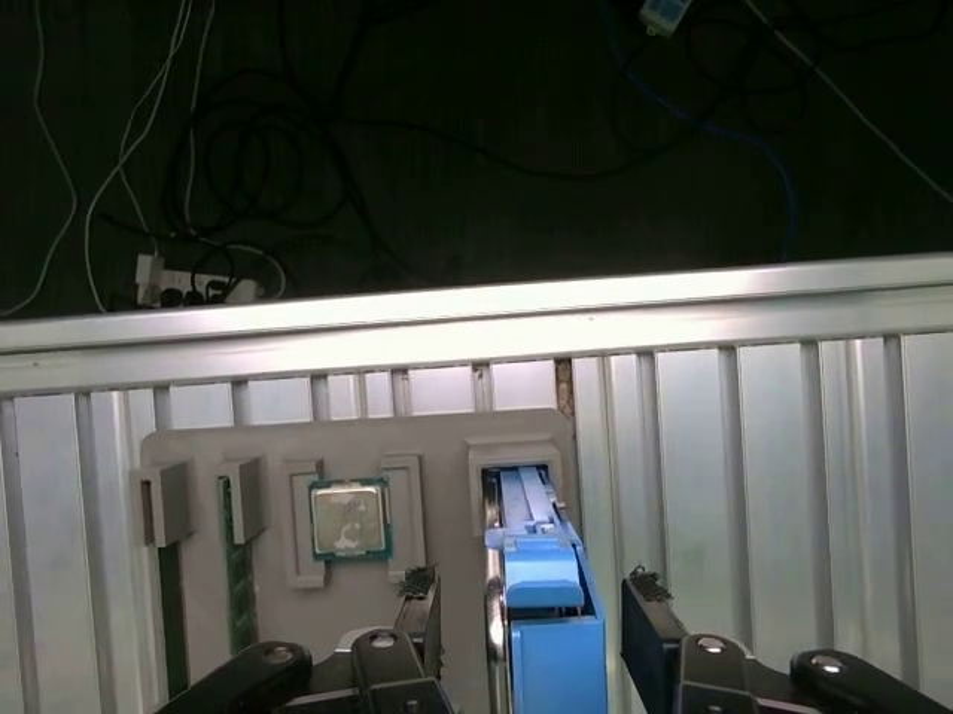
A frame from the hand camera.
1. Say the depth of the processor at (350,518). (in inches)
10.6 inches
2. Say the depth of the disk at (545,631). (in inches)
5.0 inches
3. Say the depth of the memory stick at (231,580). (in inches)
10.2 inches
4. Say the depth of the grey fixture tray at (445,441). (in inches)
11.0 inches
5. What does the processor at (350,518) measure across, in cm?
3.6 centimeters
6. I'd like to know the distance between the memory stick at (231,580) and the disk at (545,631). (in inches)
7.2 inches
